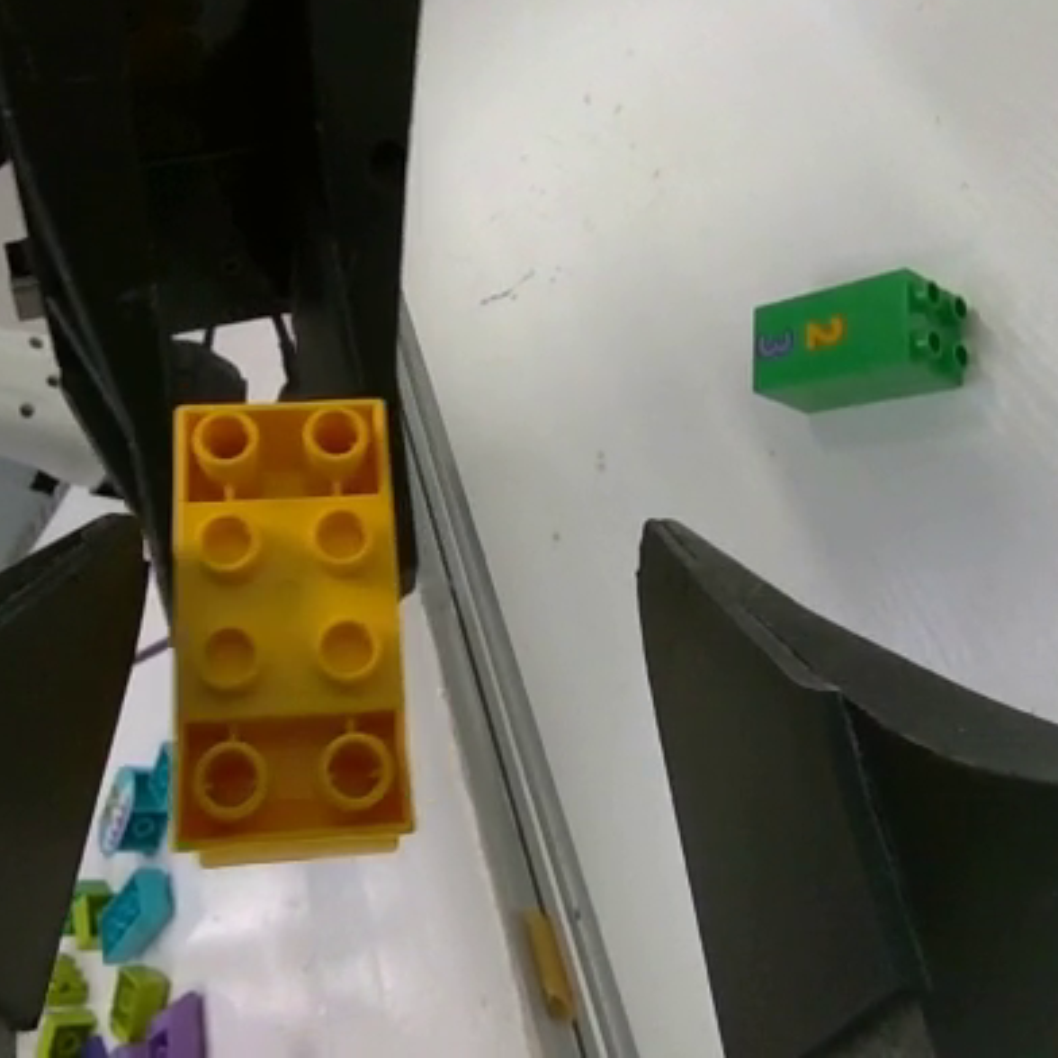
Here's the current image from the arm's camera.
length of the yellow lego - 6.5 centimeters
the yellow lego grasp width - 3.0 centimeters
